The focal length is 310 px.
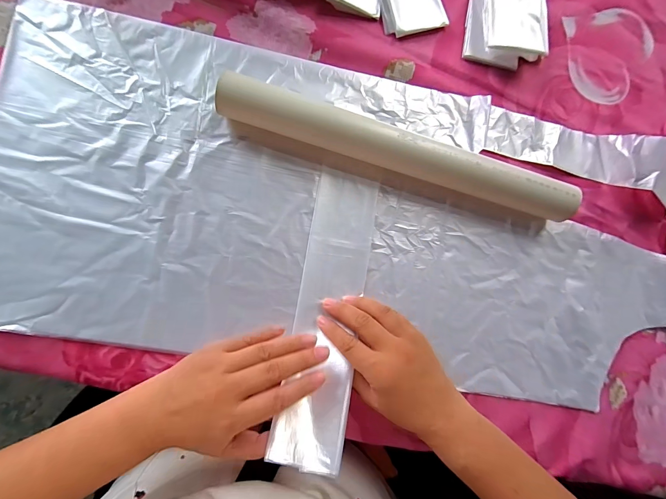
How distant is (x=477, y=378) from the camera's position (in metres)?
0.32

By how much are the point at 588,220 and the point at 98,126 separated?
0.50 meters

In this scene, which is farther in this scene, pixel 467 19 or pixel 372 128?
pixel 467 19

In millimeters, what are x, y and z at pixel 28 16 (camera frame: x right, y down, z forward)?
(-277, -212, 286)

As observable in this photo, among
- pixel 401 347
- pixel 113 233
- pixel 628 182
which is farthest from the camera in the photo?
pixel 628 182

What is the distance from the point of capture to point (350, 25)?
1.087ft

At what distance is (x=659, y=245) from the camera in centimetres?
35.0

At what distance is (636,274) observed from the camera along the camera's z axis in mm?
340

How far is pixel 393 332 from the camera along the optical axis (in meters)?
0.27

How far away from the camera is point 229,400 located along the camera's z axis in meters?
0.22

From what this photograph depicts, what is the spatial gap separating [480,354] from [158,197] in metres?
0.35

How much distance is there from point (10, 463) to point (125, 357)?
91mm

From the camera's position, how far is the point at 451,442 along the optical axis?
251 mm

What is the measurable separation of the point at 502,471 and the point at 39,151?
18.83 inches

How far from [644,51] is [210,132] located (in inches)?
19.68

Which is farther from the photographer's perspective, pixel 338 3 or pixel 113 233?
pixel 338 3

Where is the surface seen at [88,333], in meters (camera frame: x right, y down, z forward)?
(-0.216, 0.074, 0.278)

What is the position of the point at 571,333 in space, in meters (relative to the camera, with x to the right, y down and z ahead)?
(0.249, 0.087, 0.328)

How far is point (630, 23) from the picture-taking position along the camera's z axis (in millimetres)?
368

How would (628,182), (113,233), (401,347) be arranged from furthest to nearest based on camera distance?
(628,182) → (113,233) → (401,347)

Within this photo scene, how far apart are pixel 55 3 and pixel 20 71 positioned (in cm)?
7.2

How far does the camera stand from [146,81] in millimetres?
298

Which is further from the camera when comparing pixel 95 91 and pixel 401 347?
pixel 95 91
